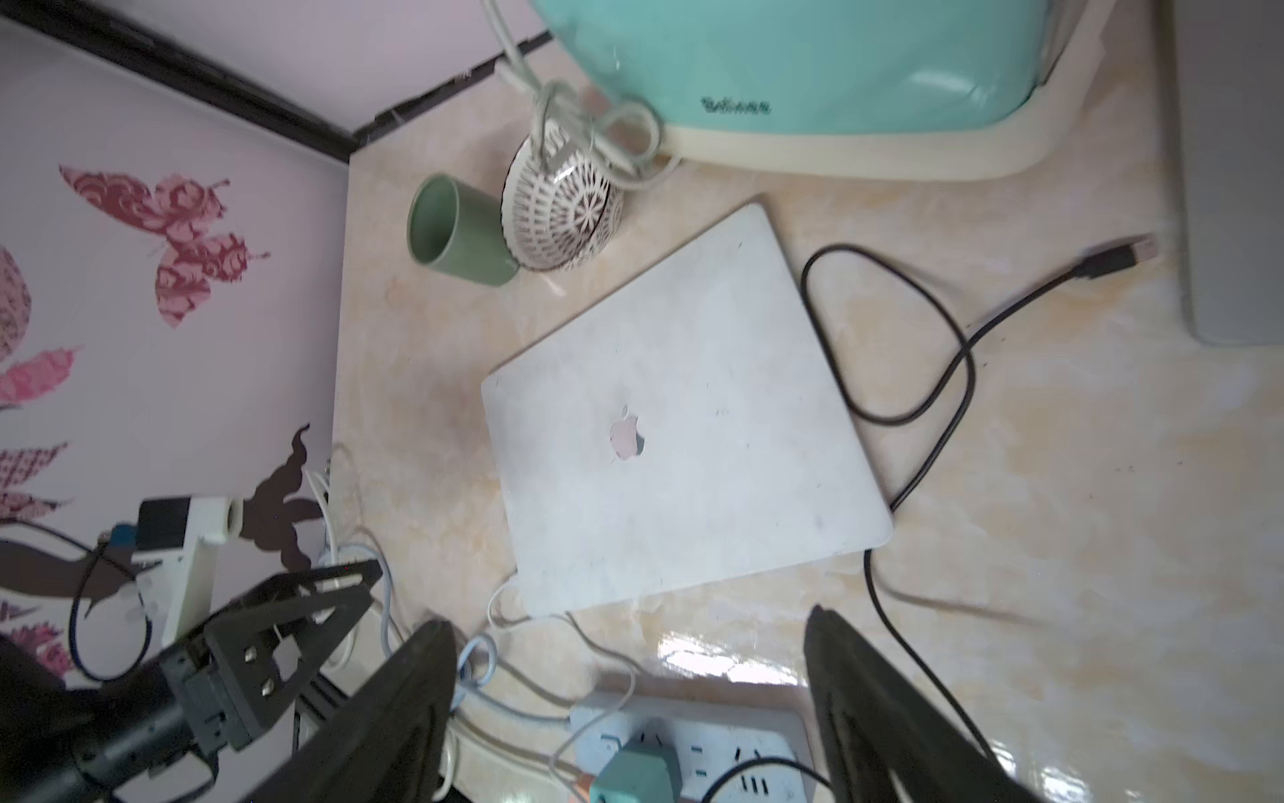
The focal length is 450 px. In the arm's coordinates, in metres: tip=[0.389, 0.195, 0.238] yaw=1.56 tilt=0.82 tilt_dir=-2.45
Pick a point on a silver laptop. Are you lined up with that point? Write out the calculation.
Silver laptop: pixel (679, 456)
Where the gripper would land, going straight down: (834, 527)
Gap right in the picture ≈ -0.102 m
Gap up in the picture ≈ 0.039 m
Picture right, in the arm's axes = (cos(yaw), sin(yaw)) = (cos(1.56), sin(1.56)) = (0.011, 1.000)
Picture up, in the arm's axes = (-sin(yaw), cos(yaw)) = (-1.000, 0.011)
Move = gap right * picture right + gap up * picture up = -0.102 * (0.011, 1.000) + 0.039 * (-1.000, 0.011) = (-0.040, -0.102) m
Target = tip + move = (0.389, 0.195) + (-0.040, -0.102) = (0.349, 0.093) m
Length of the move = sqrt((-0.040)^2 + (-0.102)^2) = 0.110 m
Lined up (within 0.02 m)? 0.110 >= 0.02, so no
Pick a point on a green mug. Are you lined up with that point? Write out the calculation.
Green mug: pixel (465, 210)
Where the gripper would land, going straight down: (834, 527)
Gap right in the picture ≈ -0.268 m
Gap up in the picture ≈ 0.230 m
Picture right, in the arm's axes = (cos(yaw), sin(yaw)) = (cos(1.56), sin(1.56)) = (0.011, 1.000)
Picture up, in the arm's axes = (-sin(yaw), cos(yaw)) = (-1.000, 0.011)
Move = gap right * picture right + gap up * picture up = -0.268 * (0.011, 1.000) + 0.230 * (-1.000, 0.011) = (-0.233, -0.265) m
Target = tip + move = (0.389, 0.195) + (-0.233, -0.265) = (0.156, -0.070) m
Length of the move = sqrt((-0.233)^2 + (-0.265)^2) = 0.353 m
Lined up (within 0.02 m)? 0.353 >= 0.02, so no
